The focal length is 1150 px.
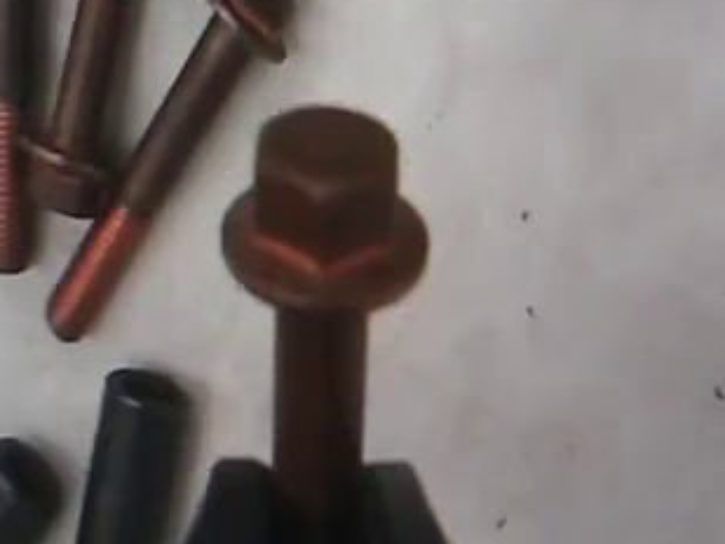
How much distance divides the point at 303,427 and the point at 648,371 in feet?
0.423

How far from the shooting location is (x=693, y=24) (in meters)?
0.198

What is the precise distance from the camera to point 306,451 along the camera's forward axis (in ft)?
0.329

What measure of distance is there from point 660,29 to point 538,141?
0.028m

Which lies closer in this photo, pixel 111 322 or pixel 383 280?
pixel 383 280

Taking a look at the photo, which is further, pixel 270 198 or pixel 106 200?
pixel 106 200

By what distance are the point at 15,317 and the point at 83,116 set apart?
0.046m

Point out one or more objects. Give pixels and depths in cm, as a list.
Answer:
- copper bolt (324,238): 8.8 cm

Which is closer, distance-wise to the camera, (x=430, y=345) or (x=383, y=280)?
(x=383, y=280)

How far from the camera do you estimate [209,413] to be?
23.2 centimetres

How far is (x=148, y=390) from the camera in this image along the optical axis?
226 mm

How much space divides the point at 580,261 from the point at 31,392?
113mm

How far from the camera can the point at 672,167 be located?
0.205 metres

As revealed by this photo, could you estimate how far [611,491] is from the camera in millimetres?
223

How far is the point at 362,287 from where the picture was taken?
0.090m

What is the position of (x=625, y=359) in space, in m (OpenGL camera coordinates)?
(0.048, -0.016, -0.215)

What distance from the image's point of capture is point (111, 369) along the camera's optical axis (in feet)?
0.766

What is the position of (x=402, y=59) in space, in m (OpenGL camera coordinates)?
(0.007, 0.038, -0.206)
